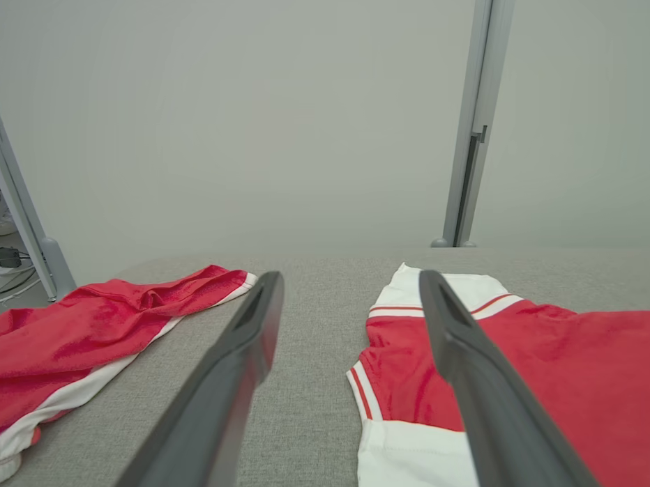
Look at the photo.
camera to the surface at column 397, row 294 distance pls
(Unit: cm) 36.0 cm
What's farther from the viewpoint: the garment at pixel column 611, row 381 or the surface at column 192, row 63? the surface at column 192, row 63
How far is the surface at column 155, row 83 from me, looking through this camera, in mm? 716 mm
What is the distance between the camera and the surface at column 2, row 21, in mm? 679 mm
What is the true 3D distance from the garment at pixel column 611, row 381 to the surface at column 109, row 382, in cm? 40.6 cm
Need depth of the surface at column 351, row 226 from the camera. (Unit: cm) 82.2 cm
